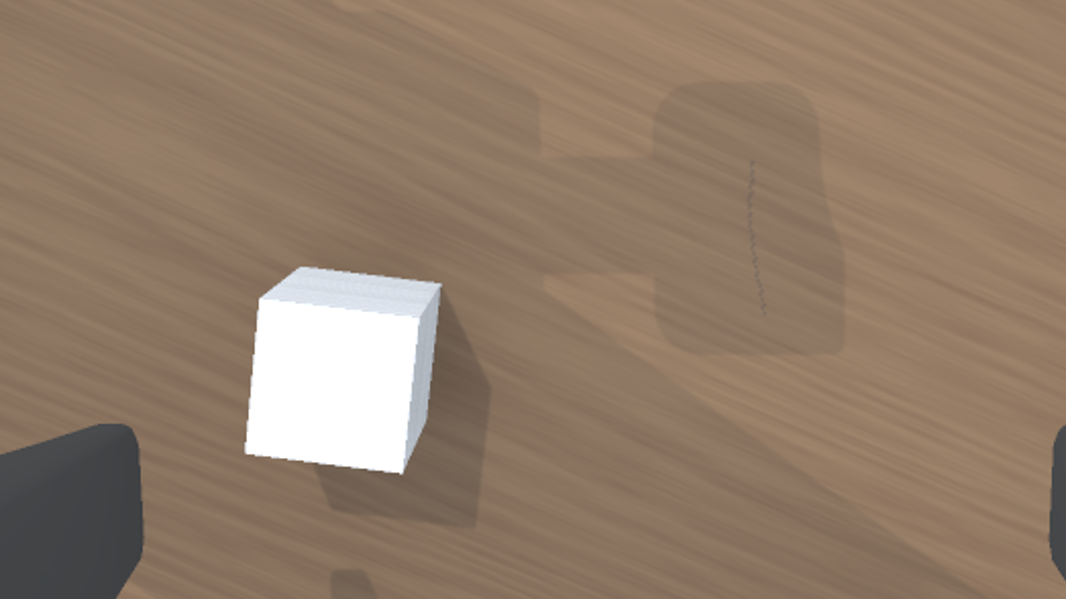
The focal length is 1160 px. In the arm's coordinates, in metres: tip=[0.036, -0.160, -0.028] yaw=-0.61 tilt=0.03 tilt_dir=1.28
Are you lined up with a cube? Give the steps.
Cube: pixel (343, 369)
Spot straight below the gripper: (594, 368)
Gap right in the picture ~ -0.036 m
Gap up in the picture ~ 0.008 m
Picture right, in the arm's axes = (cos(yaw), sin(yaw)) = (cos(-0.61), sin(-0.61)) = (0.820, -0.573)
Picture up, in the arm's axes = (-sin(yaw), cos(yaw)) = (0.573, 0.820)
Move = gap right * picture right + gap up * picture up = -0.036 * (0.820, -0.573) + 0.008 * (0.573, 0.820) = (-0.025, 0.027) m
Goal = tip + move = (0.036, -0.160) + (-0.025, 0.027) = (0.011, -0.133) m
Length of the move = sqrt((-0.025)**2 + 0.027**2) = 0.037 m
Lined up (within 0.02 m)? 0.037 >= 0.02, so no
